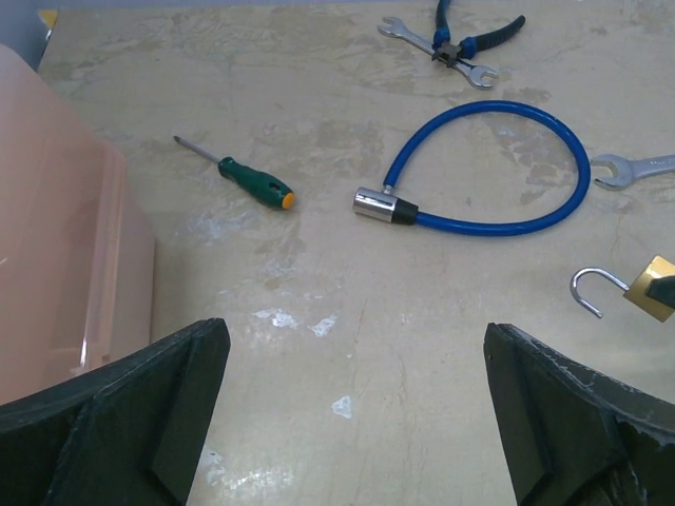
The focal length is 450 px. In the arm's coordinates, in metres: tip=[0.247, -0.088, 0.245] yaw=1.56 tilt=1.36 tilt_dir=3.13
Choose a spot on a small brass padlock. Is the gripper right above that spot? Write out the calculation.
Small brass padlock: at (659, 269)
Spot straight below the gripper: (362, 437)
Offset right in the image ≈ 0.203 m
Offset up in the image ≈ 0.094 m
Image right, in the arm's axes = (cos(yaw), sin(yaw)) = (cos(1.56), sin(1.56)) = (0.011, 1.000)
Image up, in the arm's axes = (-sin(yaw), cos(yaw)) = (-1.000, 0.011)
Move = offset right * image right + offset up * image up = 0.203 * (0.011, 1.000) + 0.094 * (-1.000, 0.011) = (-0.092, 0.204) m
New position = tip + move = (0.247, -0.088) + (-0.092, 0.204) = (0.155, 0.116) m
Distance to move = sqrt((-0.092)^2 + 0.204^2) = 0.224 m
Lined up (within 0.02 m)? 0.224 >= 0.02, so no
